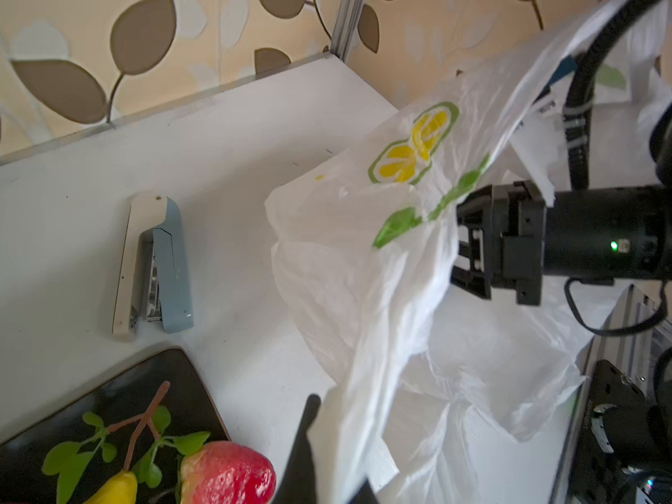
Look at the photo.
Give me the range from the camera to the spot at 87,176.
Roughly 0.347m
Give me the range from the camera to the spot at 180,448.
Roughly 0.225m
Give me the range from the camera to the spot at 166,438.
Roughly 0.230m
